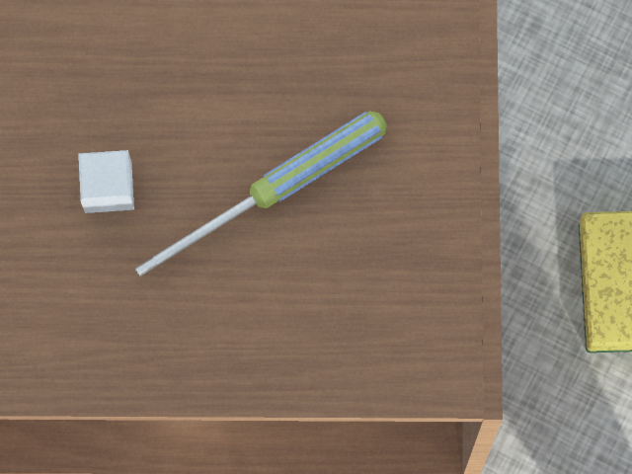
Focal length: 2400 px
- How far does the camera sit from the cube at (x=106, y=182), in inches?
= 44.2
- Would you say pixel (x=622, y=221) or the screwdriver at (x=290, y=177) is farther from the camera?
= pixel (x=622, y=221)
- How much is the distance from pixel (x=227, y=129) to the cube at (x=106, y=182), in inches?
= 2.7
